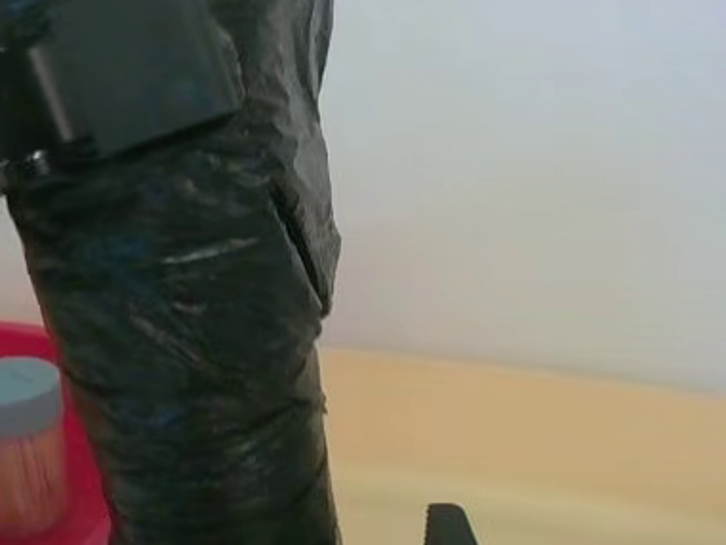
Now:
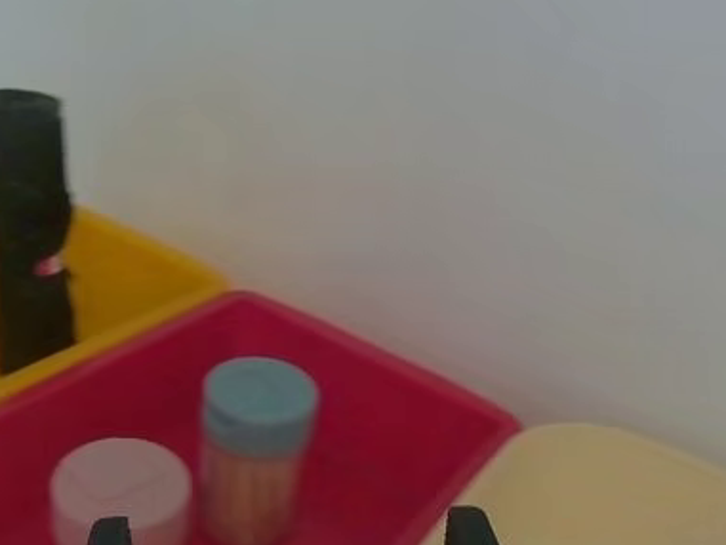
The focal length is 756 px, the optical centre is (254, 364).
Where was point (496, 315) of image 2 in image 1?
hidden
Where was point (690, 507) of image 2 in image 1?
[381, 388]
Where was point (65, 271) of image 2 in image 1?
out of view
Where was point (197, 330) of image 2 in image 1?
out of view
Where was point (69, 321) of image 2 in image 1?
out of view
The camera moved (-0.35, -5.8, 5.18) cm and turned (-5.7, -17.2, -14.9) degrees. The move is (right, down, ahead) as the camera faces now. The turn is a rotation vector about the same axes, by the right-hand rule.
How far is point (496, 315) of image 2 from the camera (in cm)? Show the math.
In image 1: hidden, so can't triangulate
Estimated depth ≈ 42.4 cm
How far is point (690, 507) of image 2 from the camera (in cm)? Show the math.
In image 1: (381, 388)
Lens distortion: small
With the camera's turn undone = (381, 388) rotated by (5.7, 17.2, 14.9) degrees = (630, 378)
Parallax in y = 378 - 507 = -129 px
Pixels from centre = 378 - 364 = 14 px
Depth = (focal length · move down - pixels from centre · move ahead) / parallax = (756 · (-5.8) - 14 · 5.18) / (-129) = (-4384.8 - 72.52) / (-129) = -4457.32 / (-129) = 34.6 cm
